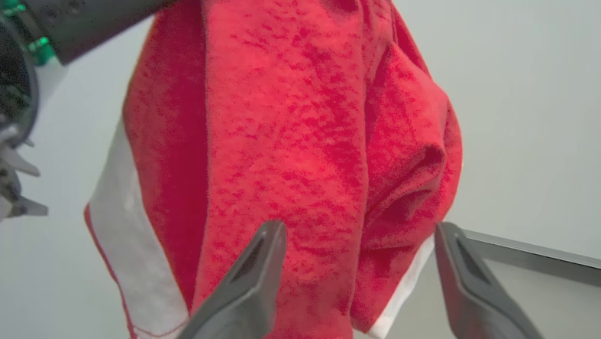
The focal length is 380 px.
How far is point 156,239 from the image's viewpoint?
0.154 meters

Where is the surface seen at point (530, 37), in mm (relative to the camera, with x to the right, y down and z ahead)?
(325, -188, 508)

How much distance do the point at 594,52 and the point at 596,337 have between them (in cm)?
44.4

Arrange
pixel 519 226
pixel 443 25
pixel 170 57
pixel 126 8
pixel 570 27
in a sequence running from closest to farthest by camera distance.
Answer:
1. pixel 126 8
2. pixel 170 57
3. pixel 570 27
4. pixel 443 25
5. pixel 519 226

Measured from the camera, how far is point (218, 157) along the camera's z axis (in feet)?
0.439

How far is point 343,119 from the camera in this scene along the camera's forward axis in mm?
140

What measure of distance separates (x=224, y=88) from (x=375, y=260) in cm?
10.4

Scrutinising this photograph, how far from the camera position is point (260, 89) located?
136 millimetres

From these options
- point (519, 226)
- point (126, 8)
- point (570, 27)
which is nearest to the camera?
point (126, 8)

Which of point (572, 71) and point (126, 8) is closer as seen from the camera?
point (126, 8)

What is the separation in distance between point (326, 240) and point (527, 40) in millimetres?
530

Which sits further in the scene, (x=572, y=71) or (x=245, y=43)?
(x=572, y=71)

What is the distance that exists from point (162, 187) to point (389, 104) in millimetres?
95

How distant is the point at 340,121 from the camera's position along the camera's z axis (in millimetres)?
140

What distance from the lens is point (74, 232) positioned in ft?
1.765

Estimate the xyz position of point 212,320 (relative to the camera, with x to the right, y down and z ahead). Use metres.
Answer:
(-0.018, 0.031, 0.076)

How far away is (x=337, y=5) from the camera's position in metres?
0.140

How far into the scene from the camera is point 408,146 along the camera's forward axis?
0.489 feet

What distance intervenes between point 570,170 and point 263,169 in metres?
0.604

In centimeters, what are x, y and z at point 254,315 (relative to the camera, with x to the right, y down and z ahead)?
(-1.0, 3.3, 8.3)

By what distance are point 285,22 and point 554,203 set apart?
63.1cm

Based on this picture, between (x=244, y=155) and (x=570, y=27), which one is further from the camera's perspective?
(x=570, y=27)

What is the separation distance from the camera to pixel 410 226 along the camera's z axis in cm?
16.9
